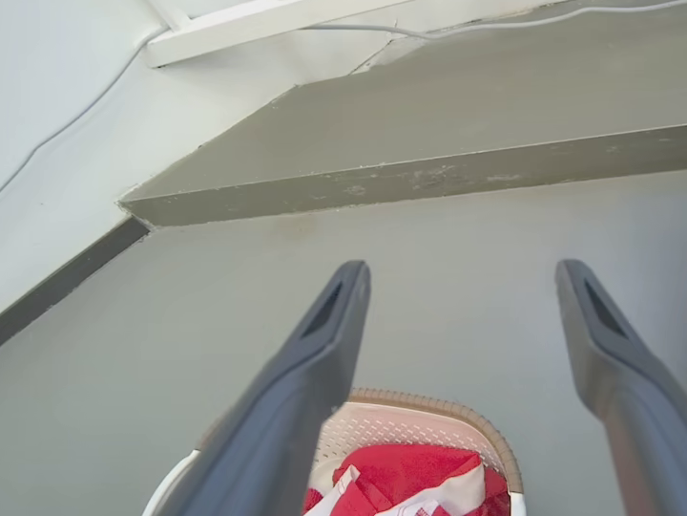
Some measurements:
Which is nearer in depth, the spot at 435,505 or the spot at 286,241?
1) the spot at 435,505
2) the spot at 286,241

1) the spot at 435,505

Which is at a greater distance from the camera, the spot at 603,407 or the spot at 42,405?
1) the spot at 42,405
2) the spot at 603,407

1) the spot at 42,405

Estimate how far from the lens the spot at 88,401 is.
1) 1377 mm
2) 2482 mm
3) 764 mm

3) 764 mm

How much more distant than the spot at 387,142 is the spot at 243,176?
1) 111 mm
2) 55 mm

1) 111 mm

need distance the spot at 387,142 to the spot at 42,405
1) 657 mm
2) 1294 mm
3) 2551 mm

1) 657 mm

